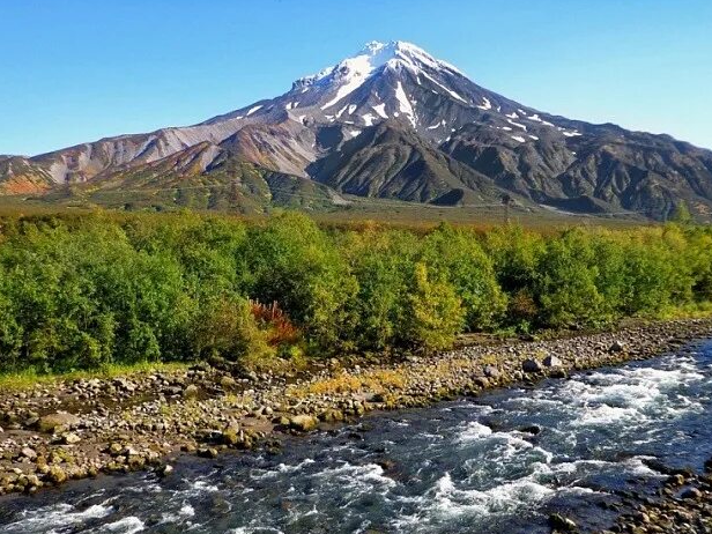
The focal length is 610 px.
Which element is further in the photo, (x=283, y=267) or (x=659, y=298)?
(x=659, y=298)

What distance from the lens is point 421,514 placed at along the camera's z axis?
1734 centimetres

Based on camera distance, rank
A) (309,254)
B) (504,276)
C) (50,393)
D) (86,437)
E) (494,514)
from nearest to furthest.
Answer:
1. (494,514)
2. (86,437)
3. (50,393)
4. (309,254)
5. (504,276)

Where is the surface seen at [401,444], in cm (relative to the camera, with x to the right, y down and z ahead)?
(176, 676, 2302)

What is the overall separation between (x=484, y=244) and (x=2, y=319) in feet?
141

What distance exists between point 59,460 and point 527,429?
17.1 metres

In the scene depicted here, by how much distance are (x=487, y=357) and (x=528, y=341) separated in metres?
7.39

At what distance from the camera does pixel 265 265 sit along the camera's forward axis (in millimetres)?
43997

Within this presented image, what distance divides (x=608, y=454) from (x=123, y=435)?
1785 cm

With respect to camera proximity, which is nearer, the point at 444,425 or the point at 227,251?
the point at 444,425

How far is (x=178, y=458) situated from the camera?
21915mm

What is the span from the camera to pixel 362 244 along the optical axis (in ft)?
186

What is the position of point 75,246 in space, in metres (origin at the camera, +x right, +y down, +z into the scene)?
(-17.90, -1.30, 40.29)

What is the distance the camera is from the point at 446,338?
3944 cm

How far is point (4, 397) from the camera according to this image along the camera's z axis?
27.8 metres

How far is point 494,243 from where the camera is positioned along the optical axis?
58407 millimetres

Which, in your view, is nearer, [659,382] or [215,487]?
[215,487]

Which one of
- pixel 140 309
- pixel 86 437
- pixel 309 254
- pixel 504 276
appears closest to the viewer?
pixel 86 437

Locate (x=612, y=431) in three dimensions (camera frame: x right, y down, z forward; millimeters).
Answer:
(10280, 6620, 23663)

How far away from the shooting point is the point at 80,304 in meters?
32.3

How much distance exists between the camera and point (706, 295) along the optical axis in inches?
2317

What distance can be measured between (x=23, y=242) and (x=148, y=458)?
4031cm

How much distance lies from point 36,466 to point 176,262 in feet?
64.9
